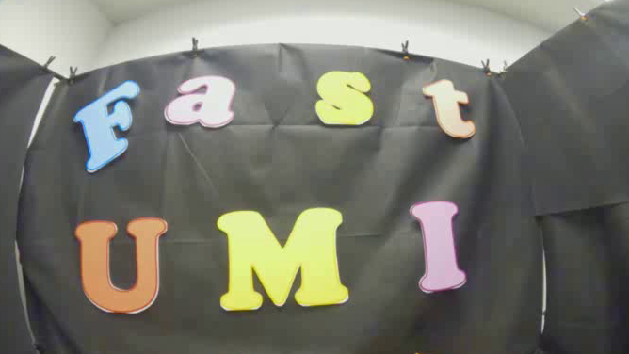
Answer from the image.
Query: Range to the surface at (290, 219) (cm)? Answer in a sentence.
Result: The z-distance from the camera to the surface at (290, 219) is 84.6 cm.
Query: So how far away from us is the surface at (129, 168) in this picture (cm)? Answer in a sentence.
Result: In camera coordinates, the surface at (129, 168) has a depth of 84.5 cm.
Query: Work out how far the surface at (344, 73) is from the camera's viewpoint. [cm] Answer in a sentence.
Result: The distance from the camera to the surface at (344, 73) is 107.7 cm.
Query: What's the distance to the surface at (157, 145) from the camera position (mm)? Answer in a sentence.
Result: The camera sees the surface at (157, 145) at a depth of 883 mm.
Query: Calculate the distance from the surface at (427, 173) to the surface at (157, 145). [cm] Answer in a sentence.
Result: In the real scene, the surface at (427, 173) and the surface at (157, 145) are separated by 85.6 cm, point to point.
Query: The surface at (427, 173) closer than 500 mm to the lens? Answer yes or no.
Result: No.
